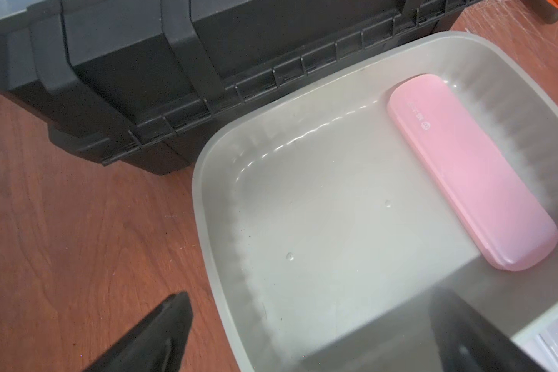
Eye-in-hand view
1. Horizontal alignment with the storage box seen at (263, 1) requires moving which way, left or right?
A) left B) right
A) left
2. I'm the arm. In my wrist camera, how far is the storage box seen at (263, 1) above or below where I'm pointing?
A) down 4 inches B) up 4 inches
B) up 4 inches
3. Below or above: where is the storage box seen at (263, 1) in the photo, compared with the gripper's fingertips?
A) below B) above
B) above
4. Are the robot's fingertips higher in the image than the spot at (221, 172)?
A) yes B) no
B) no
